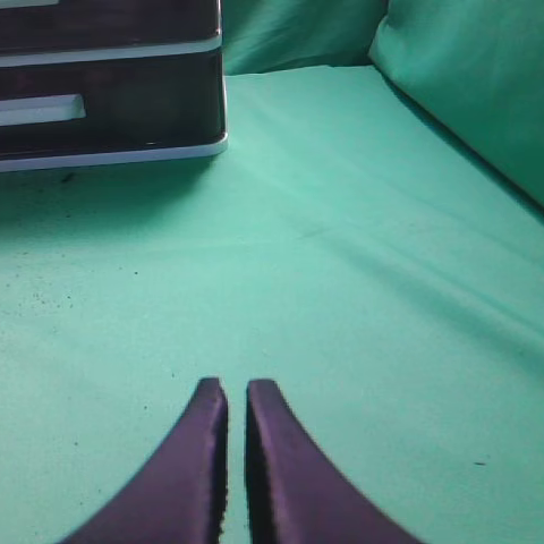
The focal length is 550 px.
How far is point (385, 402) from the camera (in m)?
0.284
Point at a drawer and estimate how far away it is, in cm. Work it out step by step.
Pixel: (160, 102)
Edge pixels: (43, 66), (50, 155)
Apparent size = √((50 − 43)² + (155 − 66)²) = 89 px
Real size ≈ 7.7 cm
Depth = focal length × real size ÷ apparent size = 550 × 7.7 ÷ 89 = 47.6 cm
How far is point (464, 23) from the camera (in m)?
0.449
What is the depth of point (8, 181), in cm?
48.2
